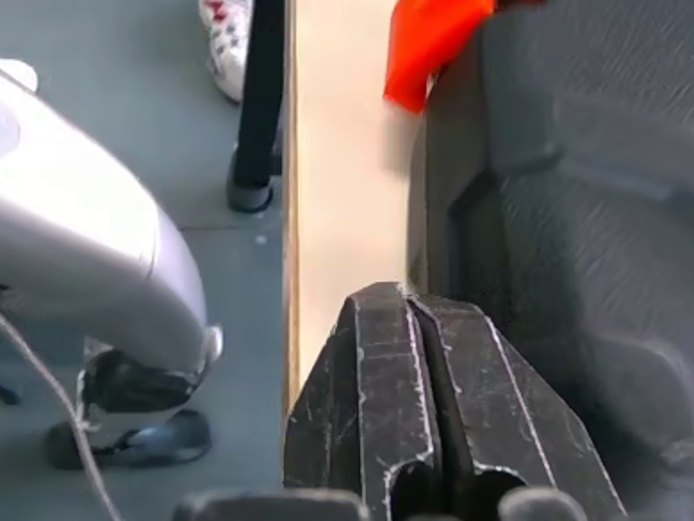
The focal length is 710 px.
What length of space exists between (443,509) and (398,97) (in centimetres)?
12.0

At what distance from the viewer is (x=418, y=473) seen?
0.201ft

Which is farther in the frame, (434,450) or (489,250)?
(489,250)

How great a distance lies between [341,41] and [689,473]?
15.9 cm

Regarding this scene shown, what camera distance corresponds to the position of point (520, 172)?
0.122 metres

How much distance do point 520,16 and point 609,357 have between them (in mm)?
67

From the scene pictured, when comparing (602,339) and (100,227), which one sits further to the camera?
(100,227)

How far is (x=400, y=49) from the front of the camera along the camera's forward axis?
160 mm

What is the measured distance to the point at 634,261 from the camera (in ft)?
0.387

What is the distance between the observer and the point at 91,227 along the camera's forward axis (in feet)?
1.292

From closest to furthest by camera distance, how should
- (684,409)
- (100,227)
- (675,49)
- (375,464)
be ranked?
1. (375,464)
2. (684,409)
3. (675,49)
4. (100,227)

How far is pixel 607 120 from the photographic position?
12.8cm

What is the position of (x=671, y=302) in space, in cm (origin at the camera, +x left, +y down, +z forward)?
(-5.4, 0.7, 11.6)

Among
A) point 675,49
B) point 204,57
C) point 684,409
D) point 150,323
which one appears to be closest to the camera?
point 684,409

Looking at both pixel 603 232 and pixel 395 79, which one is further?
pixel 395 79

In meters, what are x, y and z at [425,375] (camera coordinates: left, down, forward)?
(-0.008, 0.012, 0.072)

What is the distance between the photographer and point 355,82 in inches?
8.26

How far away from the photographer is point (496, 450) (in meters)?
0.062

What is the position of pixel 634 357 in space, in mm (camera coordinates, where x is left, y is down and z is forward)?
(-45, 15, 109)

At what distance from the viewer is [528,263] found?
0.117 metres

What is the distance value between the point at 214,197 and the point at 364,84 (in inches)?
32.21

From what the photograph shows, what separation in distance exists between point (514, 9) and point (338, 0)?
0.102 metres

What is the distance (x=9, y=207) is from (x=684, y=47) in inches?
12.27
